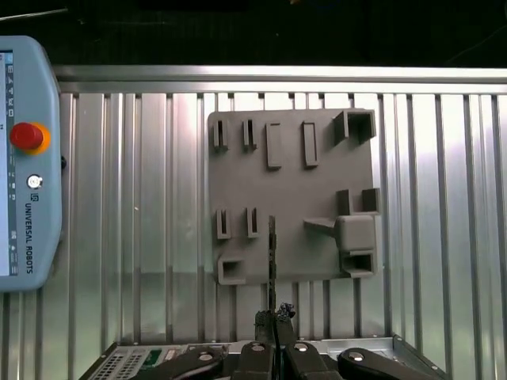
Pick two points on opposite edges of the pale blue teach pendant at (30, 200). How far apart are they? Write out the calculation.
Physical span ~ 29.1 cm
Edge pixels: (30, 38), (30, 289)
Span in pixels = 289 - 38 = 251 px
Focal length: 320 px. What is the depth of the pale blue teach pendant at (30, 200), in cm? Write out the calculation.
Depth = focal length * physical span / span in pixels = 320 * 29.1 / 251 = 37.1 cm
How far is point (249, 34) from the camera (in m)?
1.192
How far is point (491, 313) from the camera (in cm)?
40.5
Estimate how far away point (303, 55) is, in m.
1.198
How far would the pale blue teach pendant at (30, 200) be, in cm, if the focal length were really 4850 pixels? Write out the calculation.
Depth = focal length * physical span / span in pixels = 4850 * 29.1 / 251 = 562.3 cm
